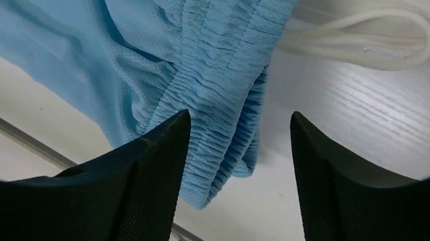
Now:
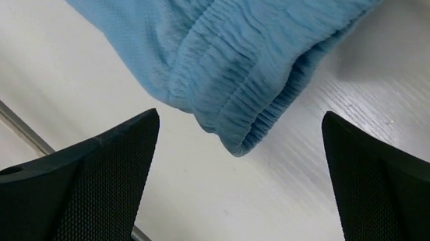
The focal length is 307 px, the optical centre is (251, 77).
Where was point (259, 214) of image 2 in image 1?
hidden
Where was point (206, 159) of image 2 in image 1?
hidden
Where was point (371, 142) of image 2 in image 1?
on the gripper
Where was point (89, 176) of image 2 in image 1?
on the gripper
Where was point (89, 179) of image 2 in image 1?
on the gripper
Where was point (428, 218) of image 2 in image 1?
on the gripper
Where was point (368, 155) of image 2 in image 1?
on the gripper
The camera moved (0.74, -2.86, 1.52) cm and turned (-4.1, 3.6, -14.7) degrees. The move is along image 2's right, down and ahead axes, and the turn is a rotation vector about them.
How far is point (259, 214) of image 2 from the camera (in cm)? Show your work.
Match in image 1: hidden, so can't triangulate
Depth by eye ≈ 23.3 cm
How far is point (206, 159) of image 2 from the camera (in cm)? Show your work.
Match in image 1: hidden, so can't triangulate
Depth by eye ≈ 22.9 cm
